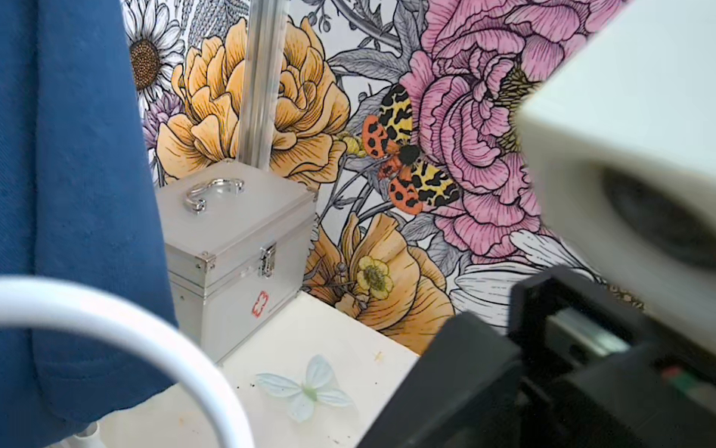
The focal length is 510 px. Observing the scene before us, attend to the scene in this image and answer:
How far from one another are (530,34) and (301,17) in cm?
29.4

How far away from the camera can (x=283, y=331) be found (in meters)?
0.70

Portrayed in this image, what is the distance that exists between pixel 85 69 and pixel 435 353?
0.12 meters

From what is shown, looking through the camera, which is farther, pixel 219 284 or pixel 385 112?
pixel 385 112

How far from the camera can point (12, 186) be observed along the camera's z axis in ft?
0.44

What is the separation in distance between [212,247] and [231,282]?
53mm

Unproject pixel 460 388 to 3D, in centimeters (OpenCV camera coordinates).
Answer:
(2.3, 3.7, 13.0)

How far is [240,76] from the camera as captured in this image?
773mm

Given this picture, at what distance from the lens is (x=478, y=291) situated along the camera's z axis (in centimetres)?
73.1

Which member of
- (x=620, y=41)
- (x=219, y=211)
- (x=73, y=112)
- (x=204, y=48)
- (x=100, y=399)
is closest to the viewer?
(x=620, y=41)

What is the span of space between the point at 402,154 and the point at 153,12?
35.7cm

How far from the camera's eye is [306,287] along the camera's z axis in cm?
87.4

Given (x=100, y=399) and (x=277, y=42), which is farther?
(x=277, y=42)

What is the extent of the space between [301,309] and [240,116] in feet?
0.97

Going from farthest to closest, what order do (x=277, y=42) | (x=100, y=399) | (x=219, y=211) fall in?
(x=277, y=42)
(x=219, y=211)
(x=100, y=399)

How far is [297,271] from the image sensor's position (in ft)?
2.44

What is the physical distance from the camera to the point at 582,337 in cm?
14.2

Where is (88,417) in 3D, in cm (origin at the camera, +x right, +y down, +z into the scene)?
(-10.2, 6.9, 17.0)

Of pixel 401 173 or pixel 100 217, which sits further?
pixel 401 173

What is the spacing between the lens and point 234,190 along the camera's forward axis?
0.67 m

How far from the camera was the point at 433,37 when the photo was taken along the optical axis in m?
0.68

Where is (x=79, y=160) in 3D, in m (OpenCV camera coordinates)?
(-0.081, -0.019, 0.137)

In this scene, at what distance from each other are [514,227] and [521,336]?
550 millimetres
